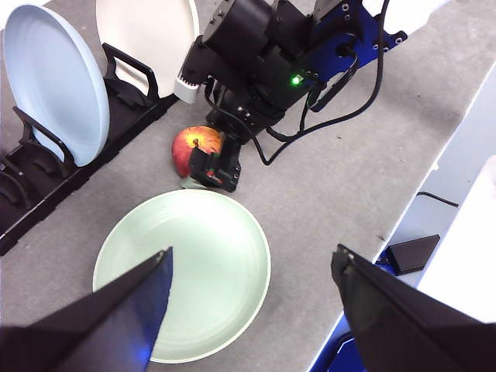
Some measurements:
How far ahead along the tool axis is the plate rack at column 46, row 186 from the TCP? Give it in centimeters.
Approximately 33.4 cm.

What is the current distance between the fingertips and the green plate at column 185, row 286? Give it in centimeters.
Something like 30.3 cm.

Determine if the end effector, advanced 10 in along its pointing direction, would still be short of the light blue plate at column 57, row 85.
Yes.

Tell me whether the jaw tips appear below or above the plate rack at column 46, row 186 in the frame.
In the frame, the jaw tips are below the plate rack at column 46, row 186.

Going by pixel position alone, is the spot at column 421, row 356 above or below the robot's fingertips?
In the picture, the spot at column 421, row 356 is below the robot's fingertips.

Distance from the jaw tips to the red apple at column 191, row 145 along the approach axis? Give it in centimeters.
32.1 cm along the approach axis.

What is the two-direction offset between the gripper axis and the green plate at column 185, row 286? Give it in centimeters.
In the end effector's frame, pointing the fingers straight at the green plate at column 185, row 286 calls for a shift of 8.0 cm left and 18.2 cm down.

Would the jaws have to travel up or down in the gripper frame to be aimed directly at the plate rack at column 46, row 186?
In gripper coordinates, pointing straight at the plate rack at column 46, row 186 requires the gripper to move down.

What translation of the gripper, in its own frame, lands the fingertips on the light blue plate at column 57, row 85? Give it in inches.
Move the gripper 10.1 in left, 1.3 in up and 14.5 in forward.

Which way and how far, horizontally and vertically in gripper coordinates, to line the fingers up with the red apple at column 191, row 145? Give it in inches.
The sideways and vertical offset from the gripper's axis to the red apple at column 191, row 145 is 3.1 in left and 1.4 in down.

